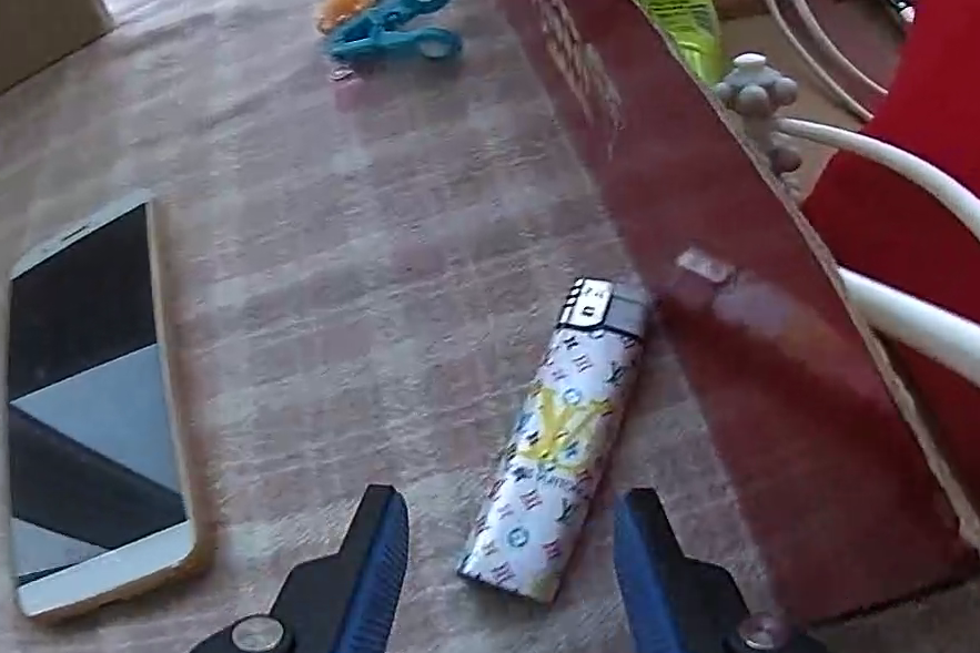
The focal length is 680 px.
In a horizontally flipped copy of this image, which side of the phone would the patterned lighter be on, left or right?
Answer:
left
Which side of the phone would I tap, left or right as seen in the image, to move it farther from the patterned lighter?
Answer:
right
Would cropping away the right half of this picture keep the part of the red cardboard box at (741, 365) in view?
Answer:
no
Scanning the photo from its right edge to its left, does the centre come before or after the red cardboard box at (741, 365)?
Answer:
after
